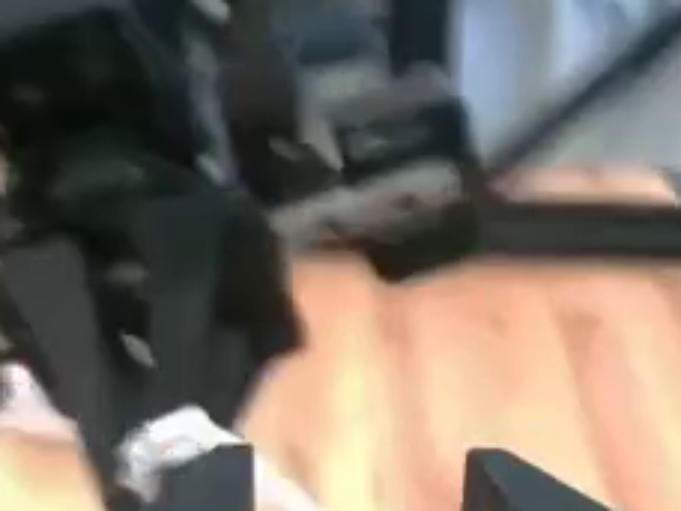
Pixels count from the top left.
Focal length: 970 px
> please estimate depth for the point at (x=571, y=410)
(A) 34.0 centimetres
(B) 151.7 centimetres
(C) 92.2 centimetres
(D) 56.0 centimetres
D
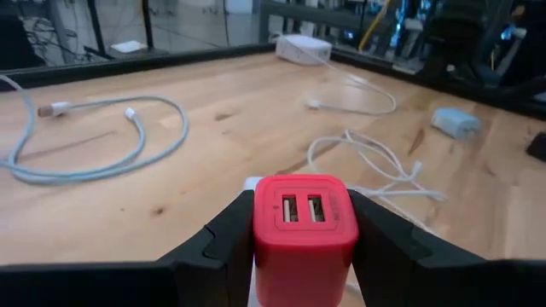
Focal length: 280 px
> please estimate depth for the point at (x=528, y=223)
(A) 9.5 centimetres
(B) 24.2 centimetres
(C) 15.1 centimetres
B
